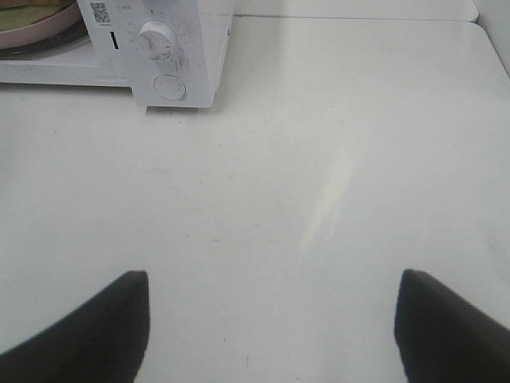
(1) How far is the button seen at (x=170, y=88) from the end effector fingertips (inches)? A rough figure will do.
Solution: 17
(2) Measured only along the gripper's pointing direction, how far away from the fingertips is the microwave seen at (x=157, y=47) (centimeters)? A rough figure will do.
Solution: 36
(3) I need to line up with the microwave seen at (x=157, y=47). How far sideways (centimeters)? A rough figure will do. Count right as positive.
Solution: -11
